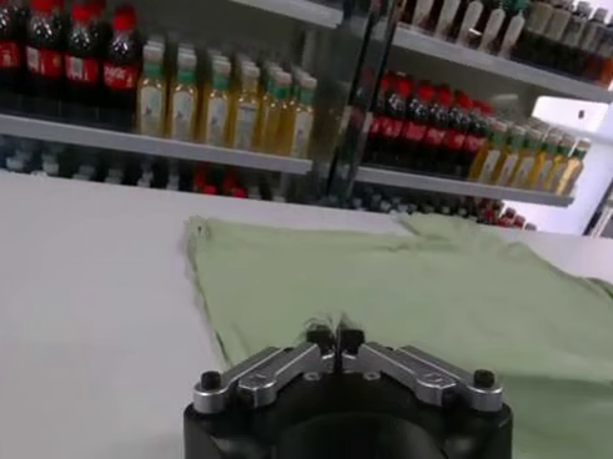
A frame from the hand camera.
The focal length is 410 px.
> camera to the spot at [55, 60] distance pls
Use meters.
0.839 meters
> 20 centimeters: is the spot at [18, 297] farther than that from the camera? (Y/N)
Y
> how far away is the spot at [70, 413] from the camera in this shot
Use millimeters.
236 millimeters
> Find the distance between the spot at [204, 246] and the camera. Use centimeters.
42.8 centimeters
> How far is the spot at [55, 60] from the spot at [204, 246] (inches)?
26.8 inches
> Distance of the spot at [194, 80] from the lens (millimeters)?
951 millimeters
